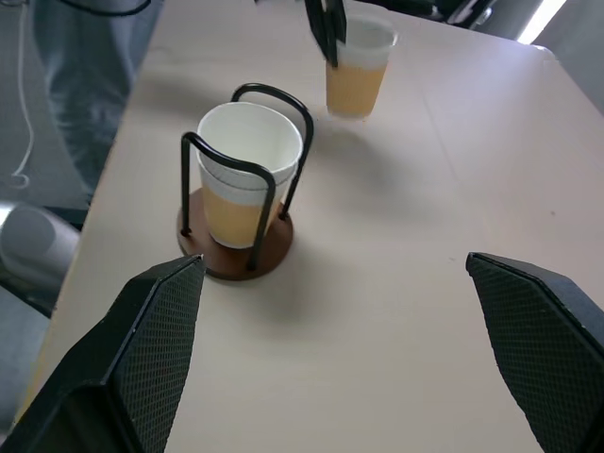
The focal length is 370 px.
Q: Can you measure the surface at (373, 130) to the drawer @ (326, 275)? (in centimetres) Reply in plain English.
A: I can't find the drawer in this picture.
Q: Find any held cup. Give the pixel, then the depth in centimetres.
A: (357, 71), 37.6 centimetres
